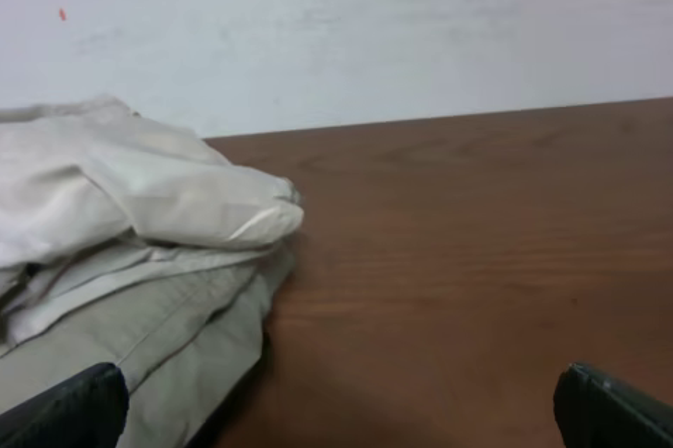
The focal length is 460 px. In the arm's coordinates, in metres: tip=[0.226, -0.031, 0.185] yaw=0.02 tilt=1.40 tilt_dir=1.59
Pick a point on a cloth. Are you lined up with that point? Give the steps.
Cloth: at (28, 183)
Where the gripper would land if lowered straight down: below the picture
Gap right in the picture ≈ -0.145 m
Gap up in the picture ≈ 0.123 m
Picture right, in the arm's axes = (cos(yaw), sin(yaw)) = (cos(0.02), sin(0.02)) = (1.000, 0.020)
Picture up, in the arm's axes = (-sin(yaw), cos(yaw)) = (-0.020, 1.000)
Move = gap right * picture right + gap up * picture up = -0.145 * (1.000, 0.020) + 0.123 * (-0.020, 1.000) = (-0.147, 0.120) m
Goal = tip + move = (0.226, -0.031) + (-0.147, 0.120) = (0.079, 0.089) m
Distance to move = sqrt((-0.147)^2 + 0.120^2) = 0.190 m
Lined up (within 0.02 m)? 0.190 >= 0.02, so no
